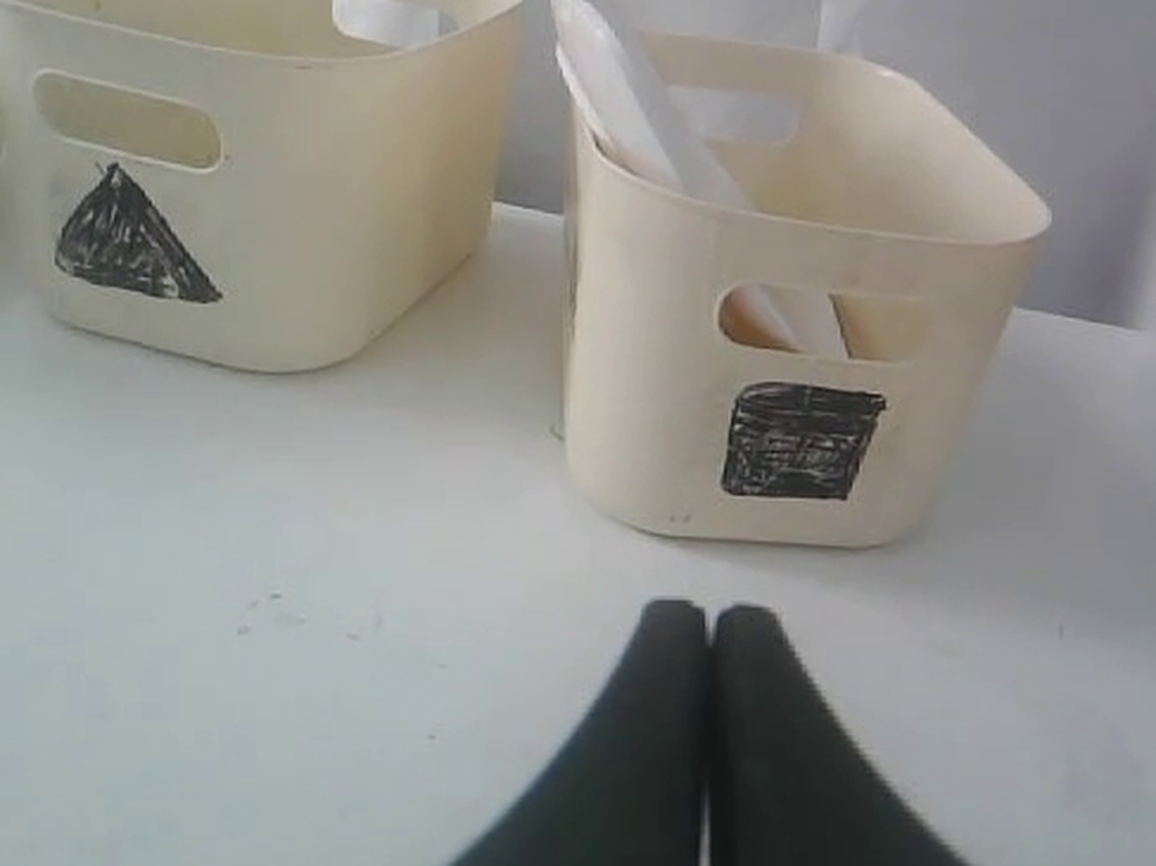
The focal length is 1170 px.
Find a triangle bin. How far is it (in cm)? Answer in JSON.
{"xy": [248, 143], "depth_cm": 45.6}
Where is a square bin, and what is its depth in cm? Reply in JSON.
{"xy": [784, 300], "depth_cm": 43.5}
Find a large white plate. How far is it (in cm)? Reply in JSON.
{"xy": [627, 72], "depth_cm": 38.4}
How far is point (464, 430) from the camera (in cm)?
52.0
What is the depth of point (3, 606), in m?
0.388
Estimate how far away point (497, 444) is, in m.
0.514
